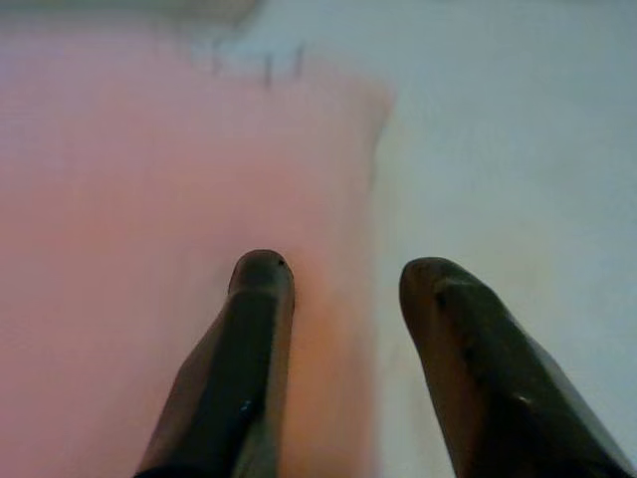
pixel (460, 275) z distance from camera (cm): 8.7
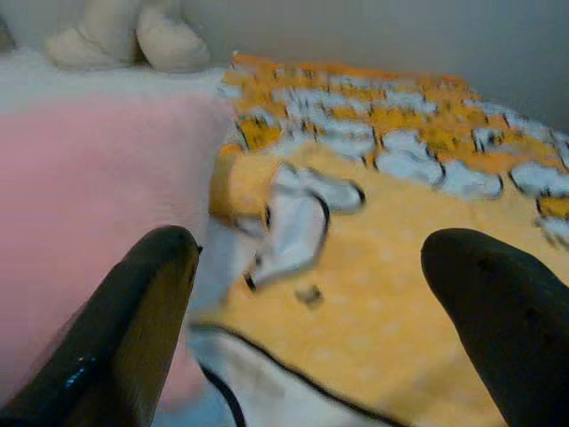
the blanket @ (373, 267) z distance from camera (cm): 30.0
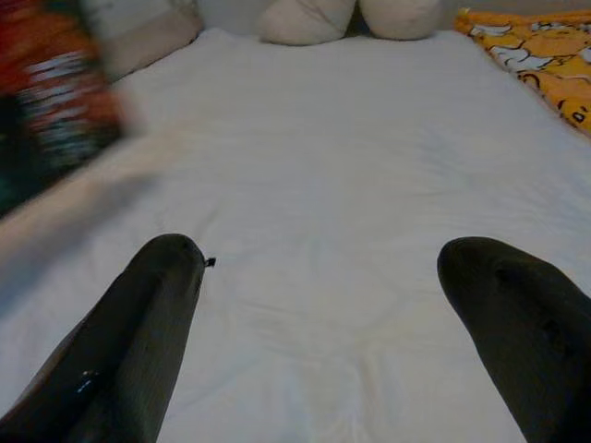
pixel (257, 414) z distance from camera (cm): 21.7
